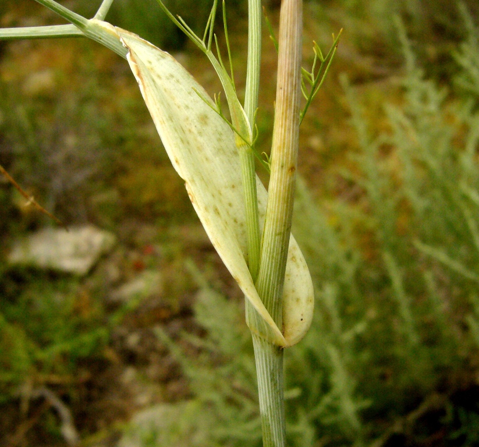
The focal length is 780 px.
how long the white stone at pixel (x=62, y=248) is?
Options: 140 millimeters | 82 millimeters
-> 140 millimeters
